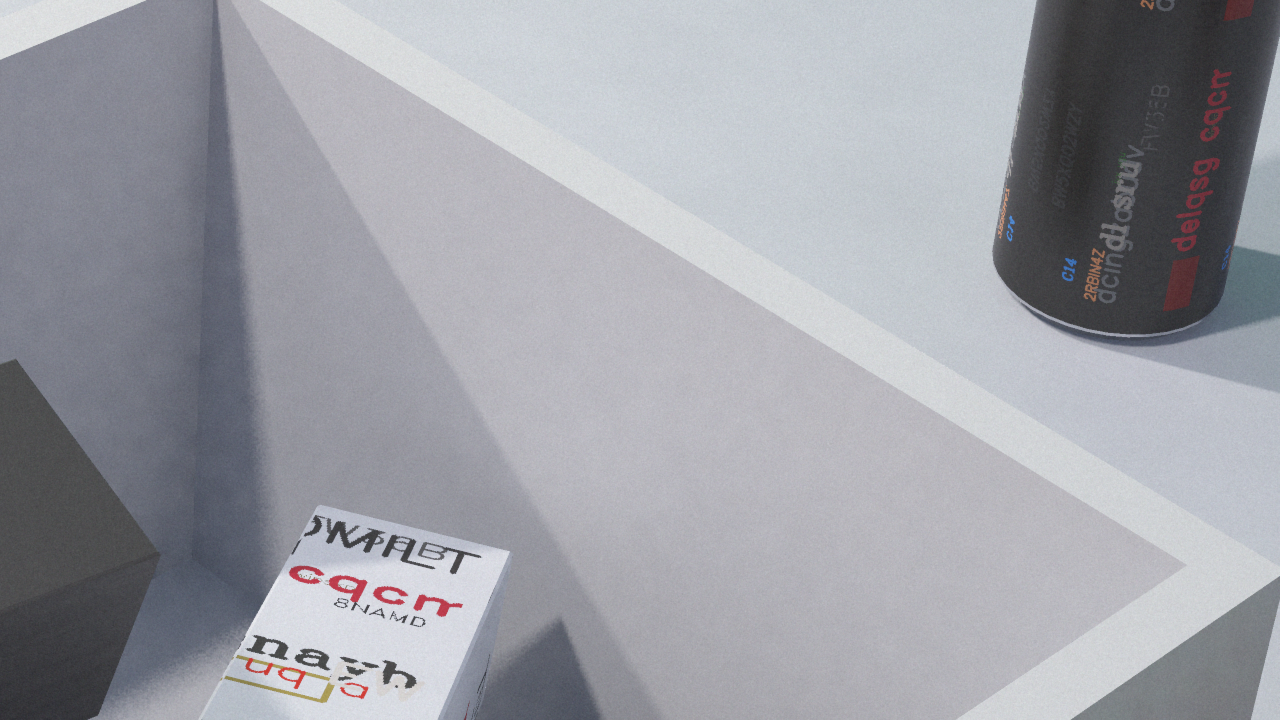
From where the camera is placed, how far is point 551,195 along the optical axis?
834 millimetres

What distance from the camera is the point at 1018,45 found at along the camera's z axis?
123.1 centimetres

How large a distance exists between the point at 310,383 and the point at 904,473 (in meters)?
0.184

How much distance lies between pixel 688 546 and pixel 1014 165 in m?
0.285

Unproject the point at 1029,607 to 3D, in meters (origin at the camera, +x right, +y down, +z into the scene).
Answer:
(0.076, 0.048, 0.779)

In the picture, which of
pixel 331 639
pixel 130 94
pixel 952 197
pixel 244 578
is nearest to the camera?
pixel 331 639

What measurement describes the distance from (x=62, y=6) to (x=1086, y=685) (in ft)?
0.957

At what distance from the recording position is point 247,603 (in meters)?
0.972

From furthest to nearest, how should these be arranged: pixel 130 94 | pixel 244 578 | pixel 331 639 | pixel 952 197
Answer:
pixel 952 197 → pixel 244 578 → pixel 130 94 → pixel 331 639

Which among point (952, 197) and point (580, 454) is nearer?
point (580, 454)

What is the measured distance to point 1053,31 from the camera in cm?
106.5

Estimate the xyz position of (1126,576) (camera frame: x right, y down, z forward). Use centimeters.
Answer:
(9.2, 4.1, 75.7)

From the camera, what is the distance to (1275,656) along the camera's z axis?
3.274ft

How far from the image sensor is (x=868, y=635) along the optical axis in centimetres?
81.6

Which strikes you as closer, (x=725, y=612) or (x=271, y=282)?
(x=725, y=612)

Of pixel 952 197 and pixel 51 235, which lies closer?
pixel 51 235

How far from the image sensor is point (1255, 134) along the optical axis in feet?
3.554

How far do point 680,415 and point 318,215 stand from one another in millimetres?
111

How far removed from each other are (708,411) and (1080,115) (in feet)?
0.897

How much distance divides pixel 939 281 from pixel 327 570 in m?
0.323

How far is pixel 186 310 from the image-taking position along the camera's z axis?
0.936 m

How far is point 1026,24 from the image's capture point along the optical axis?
4.076ft

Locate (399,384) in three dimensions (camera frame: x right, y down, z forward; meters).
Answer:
(-0.054, 0.006, 0.897)
